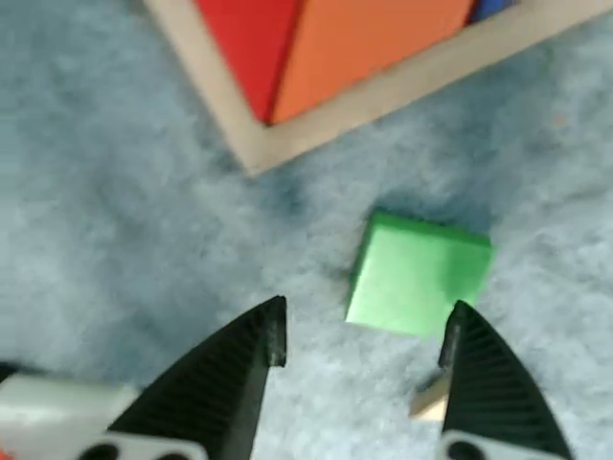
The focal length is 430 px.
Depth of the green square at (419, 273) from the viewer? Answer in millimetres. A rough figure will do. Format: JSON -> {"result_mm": 122}
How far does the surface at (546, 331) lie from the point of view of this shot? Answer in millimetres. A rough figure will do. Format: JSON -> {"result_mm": 139}
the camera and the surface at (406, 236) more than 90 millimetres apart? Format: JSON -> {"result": true}
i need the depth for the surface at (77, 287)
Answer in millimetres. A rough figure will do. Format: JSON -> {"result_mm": 145}
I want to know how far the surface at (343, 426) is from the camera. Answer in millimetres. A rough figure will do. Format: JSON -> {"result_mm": 167}
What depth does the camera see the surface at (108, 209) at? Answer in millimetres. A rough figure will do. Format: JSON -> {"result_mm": 131}
